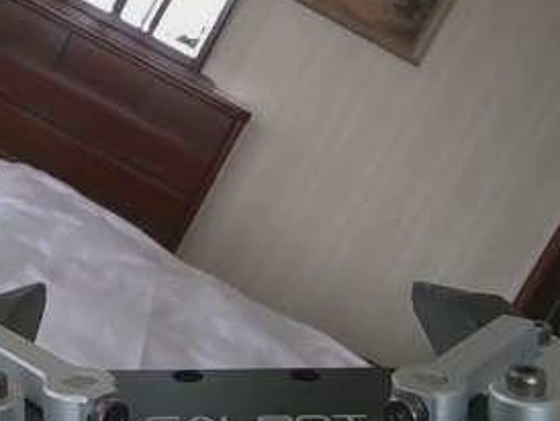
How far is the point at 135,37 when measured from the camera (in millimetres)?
3399

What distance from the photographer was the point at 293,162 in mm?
3674

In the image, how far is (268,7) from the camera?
3.499 metres

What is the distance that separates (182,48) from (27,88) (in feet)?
2.485

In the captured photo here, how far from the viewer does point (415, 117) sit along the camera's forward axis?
370.4 cm

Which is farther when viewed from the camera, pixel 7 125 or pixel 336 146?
pixel 336 146

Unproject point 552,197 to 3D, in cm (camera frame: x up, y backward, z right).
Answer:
(7.3, -387.5, 124.1)

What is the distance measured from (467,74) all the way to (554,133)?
0.496m

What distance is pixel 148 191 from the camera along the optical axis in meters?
3.135

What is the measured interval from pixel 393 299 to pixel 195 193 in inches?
47.54

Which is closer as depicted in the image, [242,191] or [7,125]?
[7,125]

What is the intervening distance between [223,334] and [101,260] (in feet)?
0.801

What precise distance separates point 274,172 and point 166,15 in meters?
0.858

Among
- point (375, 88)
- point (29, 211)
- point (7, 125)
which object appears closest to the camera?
point (29, 211)

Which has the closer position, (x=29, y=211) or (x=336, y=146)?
(x=29, y=211)

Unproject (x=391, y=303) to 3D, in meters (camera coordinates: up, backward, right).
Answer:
(-0.419, -3.885, 0.503)

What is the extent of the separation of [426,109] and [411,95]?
93mm

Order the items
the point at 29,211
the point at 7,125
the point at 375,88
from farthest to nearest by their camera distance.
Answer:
the point at 375,88 → the point at 7,125 → the point at 29,211

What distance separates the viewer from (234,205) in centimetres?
368.1

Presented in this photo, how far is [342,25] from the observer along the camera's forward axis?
355.9 centimetres

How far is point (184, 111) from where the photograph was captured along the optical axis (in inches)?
121.21

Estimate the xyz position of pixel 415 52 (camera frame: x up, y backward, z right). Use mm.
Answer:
(711, -3626, 601)

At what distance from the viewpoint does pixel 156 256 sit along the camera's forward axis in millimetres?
1604
